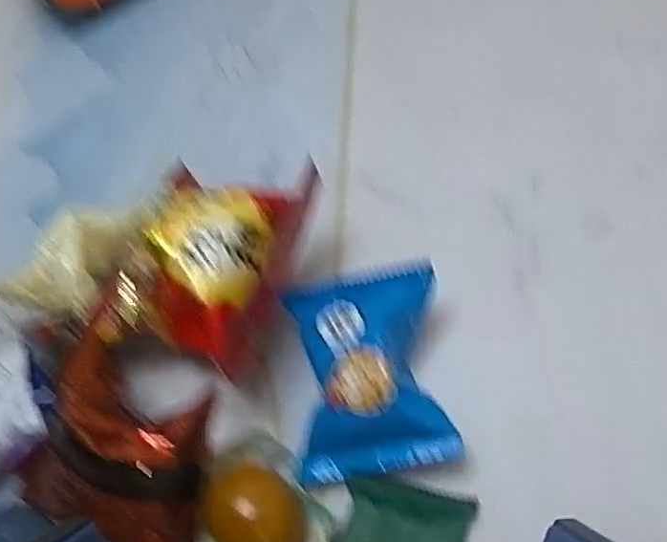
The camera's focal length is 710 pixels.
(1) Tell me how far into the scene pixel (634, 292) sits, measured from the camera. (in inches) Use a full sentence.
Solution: From where the picture was taken, pixel (634, 292) is about 12.5 inches away.
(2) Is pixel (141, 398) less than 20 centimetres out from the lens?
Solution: no
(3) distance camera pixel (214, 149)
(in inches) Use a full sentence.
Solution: From where the picture was taken, pixel (214, 149) is about 16.6 inches away.
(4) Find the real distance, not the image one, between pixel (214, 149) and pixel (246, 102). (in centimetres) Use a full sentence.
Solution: The vector from pixel (214, 149) to pixel (246, 102) has a length of 4.2 centimetres.
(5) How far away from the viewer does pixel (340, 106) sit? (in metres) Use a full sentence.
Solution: Pixel (340, 106) appears at a camera distance of 0.423 metres.
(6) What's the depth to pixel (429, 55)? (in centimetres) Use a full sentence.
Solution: In camera coordinates, pixel (429, 55) has a depth of 43.7 centimetres.
